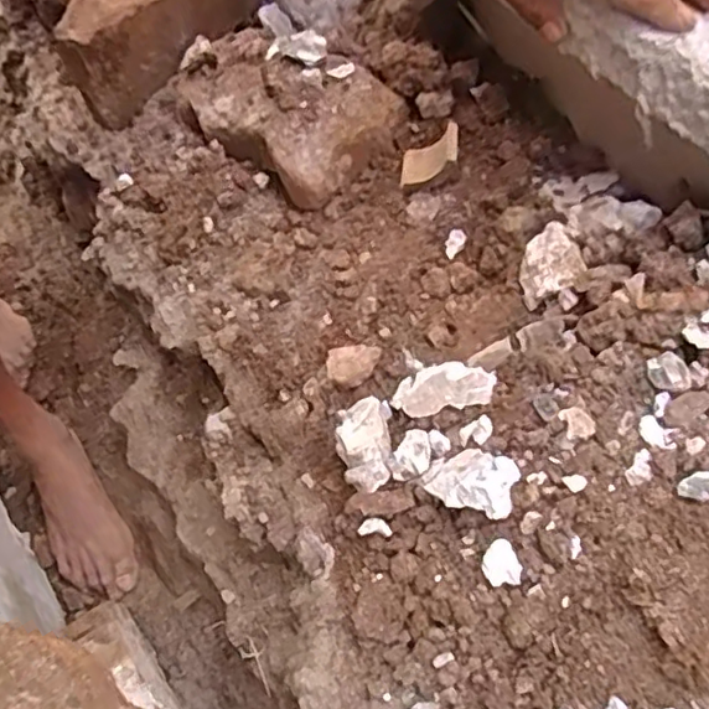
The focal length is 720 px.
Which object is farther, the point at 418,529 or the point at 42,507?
the point at 42,507

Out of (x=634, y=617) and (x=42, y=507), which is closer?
(x=634, y=617)

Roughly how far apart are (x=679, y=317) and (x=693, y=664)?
19.9cm

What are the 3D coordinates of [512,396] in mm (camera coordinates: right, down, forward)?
(107, 33, 497)

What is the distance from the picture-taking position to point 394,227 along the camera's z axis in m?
0.61

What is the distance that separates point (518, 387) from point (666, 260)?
12.1 cm

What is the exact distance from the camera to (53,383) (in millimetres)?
926

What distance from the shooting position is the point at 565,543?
42.1 centimetres

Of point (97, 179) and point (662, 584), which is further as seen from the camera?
point (97, 179)

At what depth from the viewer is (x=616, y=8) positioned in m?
0.45

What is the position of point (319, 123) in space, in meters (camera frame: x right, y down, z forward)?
(-0.031, -0.180, 0.607)

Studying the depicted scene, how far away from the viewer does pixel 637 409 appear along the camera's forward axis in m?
0.45

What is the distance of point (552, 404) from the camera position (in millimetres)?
471

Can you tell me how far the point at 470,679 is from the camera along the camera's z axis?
435 mm

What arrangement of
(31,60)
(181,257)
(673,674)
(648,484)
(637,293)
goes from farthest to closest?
(31,60) > (181,257) > (637,293) > (648,484) > (673,674)

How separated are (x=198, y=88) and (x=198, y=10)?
92 millimetres

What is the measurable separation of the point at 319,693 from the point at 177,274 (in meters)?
0.38

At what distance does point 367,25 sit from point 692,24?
30.4 centimetres

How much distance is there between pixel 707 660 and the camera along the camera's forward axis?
36.5 centimetres

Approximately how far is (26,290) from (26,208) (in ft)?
0.36

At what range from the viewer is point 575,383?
0.47 m

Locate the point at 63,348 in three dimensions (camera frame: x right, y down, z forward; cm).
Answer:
(-37.8, 0.0, 91.8)

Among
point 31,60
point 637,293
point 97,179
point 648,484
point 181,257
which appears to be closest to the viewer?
point 648,484
